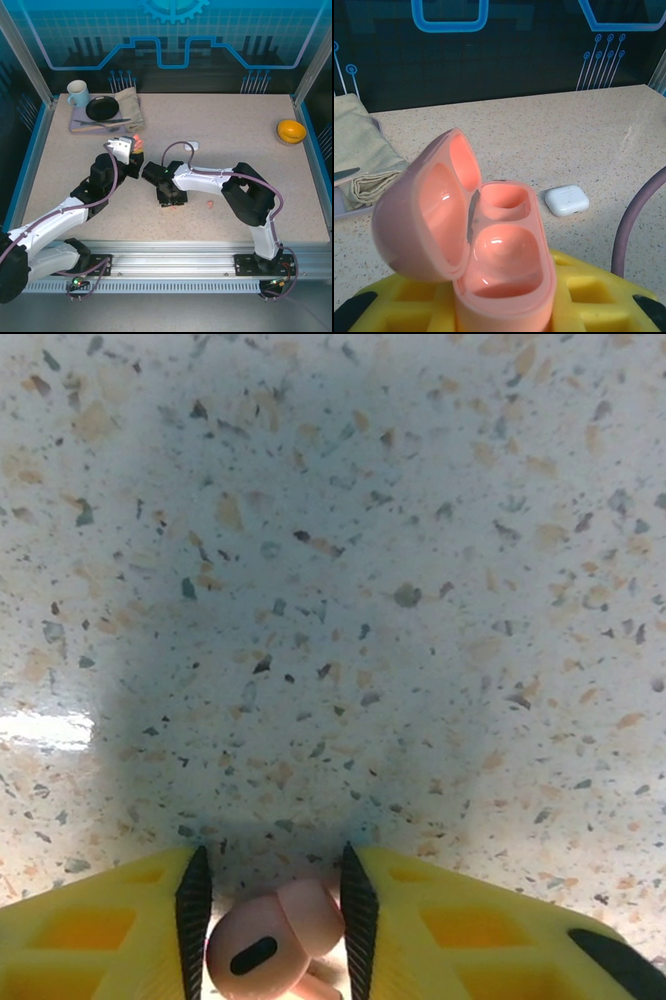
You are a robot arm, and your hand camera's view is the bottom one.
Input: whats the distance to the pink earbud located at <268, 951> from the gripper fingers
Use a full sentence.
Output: The gap between the jaw tips and the pink earbud located at <268, 951> is about 0.012 m.
